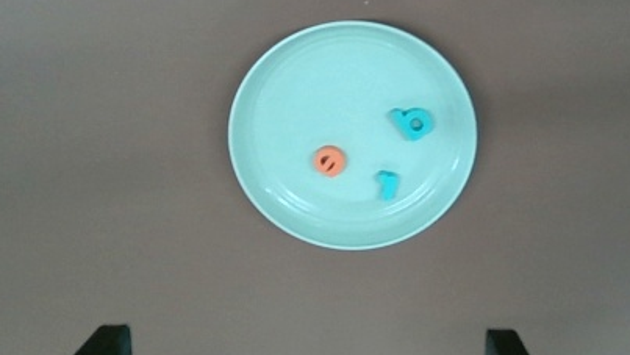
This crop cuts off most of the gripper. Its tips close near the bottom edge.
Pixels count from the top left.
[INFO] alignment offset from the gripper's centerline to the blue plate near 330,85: 5 mm left; 52 mm up
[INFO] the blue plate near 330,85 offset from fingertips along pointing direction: 336 mm
